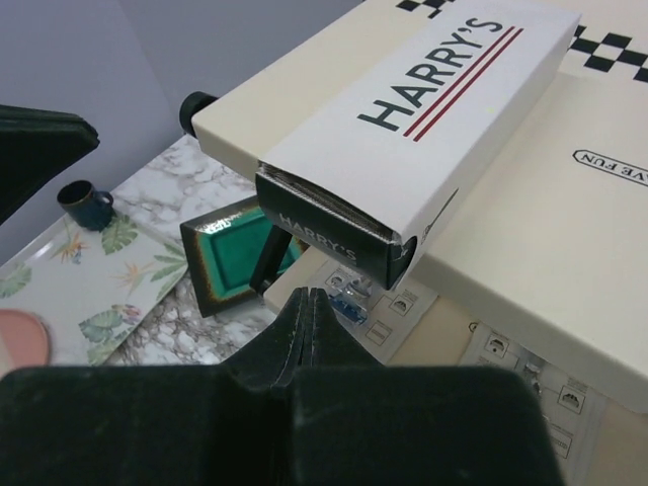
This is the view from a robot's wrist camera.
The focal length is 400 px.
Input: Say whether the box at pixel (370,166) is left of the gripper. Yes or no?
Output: no
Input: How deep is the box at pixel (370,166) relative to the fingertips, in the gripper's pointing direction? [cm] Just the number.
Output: 2.0
